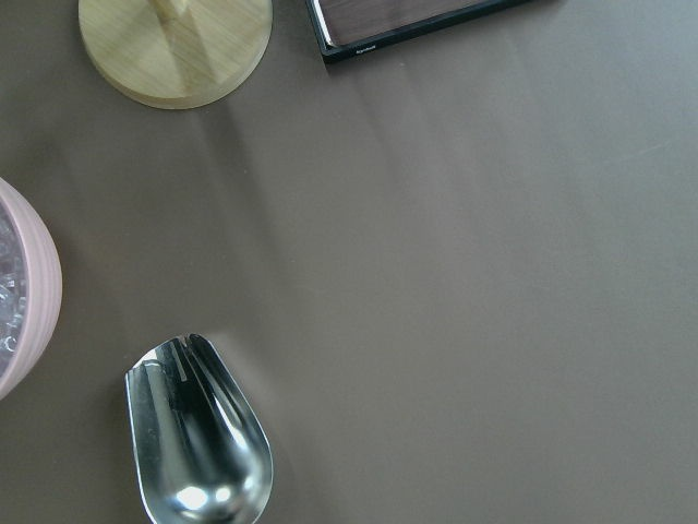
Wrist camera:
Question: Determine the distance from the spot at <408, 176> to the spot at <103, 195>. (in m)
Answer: Roughly 0.240 m

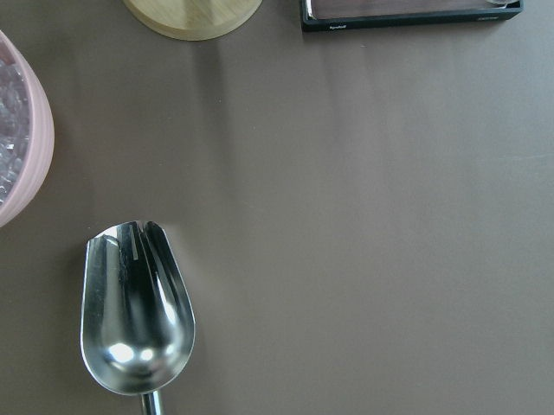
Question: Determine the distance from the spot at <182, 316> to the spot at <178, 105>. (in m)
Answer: Roughly 0.196 m

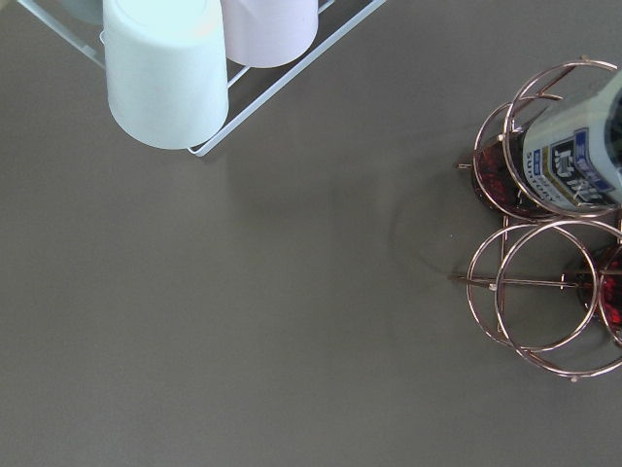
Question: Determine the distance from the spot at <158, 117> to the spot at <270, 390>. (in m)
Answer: Roughly 0.232 m

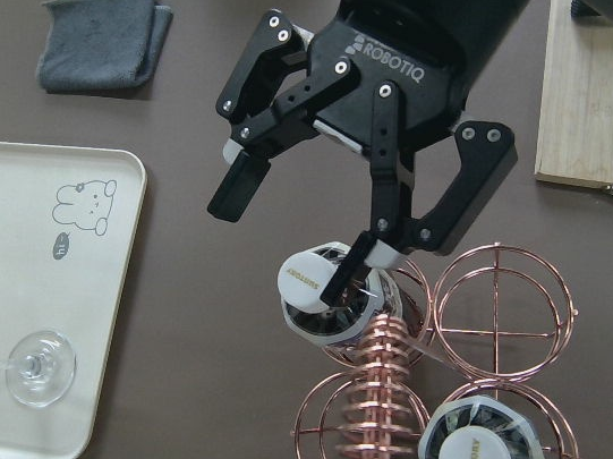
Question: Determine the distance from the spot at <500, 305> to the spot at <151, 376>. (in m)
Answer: Roughly 0.323 m

